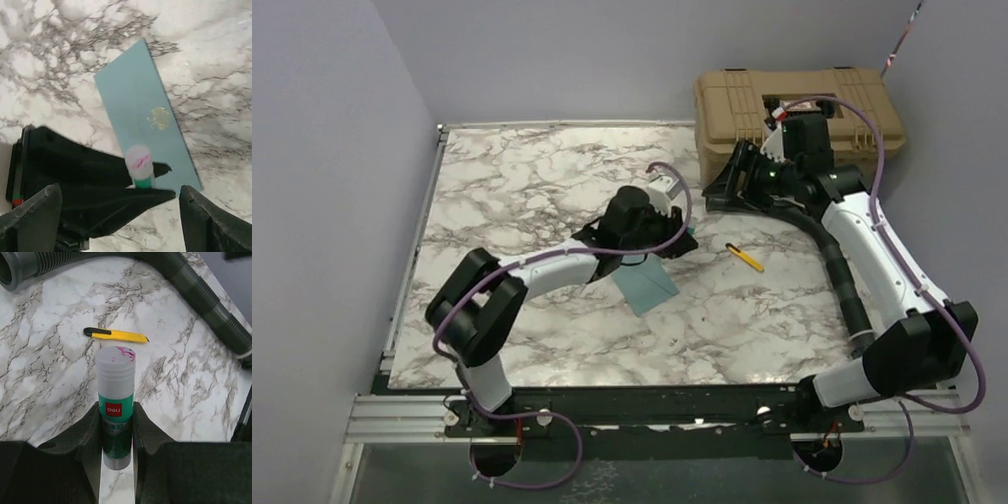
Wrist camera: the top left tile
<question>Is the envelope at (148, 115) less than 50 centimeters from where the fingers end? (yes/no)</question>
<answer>yes</answer>
